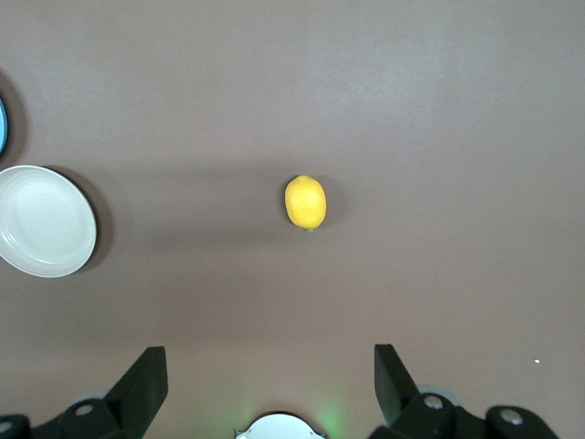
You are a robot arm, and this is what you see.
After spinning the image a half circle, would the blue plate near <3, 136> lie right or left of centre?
right
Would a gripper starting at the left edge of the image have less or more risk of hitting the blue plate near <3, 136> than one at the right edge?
more
